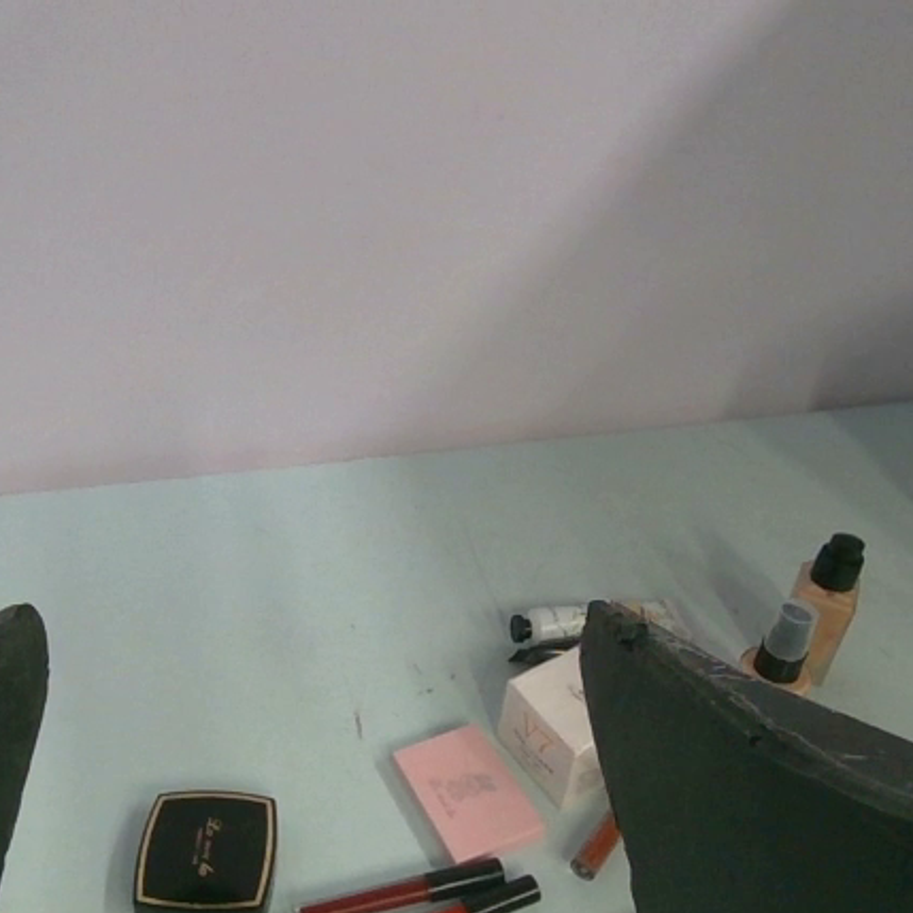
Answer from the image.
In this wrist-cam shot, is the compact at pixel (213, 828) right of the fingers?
no
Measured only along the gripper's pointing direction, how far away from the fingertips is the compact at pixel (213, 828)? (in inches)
The compact at pixel (213, 828): 3.4 in.
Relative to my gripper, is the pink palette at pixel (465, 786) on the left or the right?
Going by the photo, right.
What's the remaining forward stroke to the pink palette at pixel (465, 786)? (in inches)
Around 4.5 in to go.
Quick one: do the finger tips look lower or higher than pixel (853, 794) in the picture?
The finger tips are higher in the picture.
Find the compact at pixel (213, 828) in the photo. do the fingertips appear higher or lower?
The fingertips are higher in the photo.
